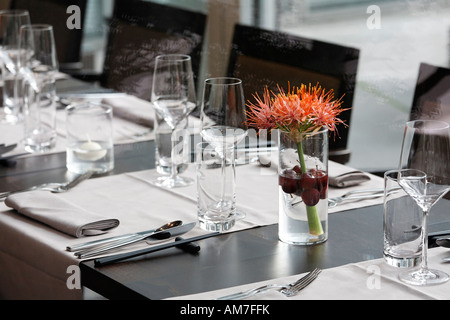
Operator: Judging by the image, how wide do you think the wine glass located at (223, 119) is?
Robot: 0.07 metres
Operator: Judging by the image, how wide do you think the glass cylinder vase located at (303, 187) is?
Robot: 0.07 metres
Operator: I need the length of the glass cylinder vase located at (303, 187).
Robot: 0.17 metres
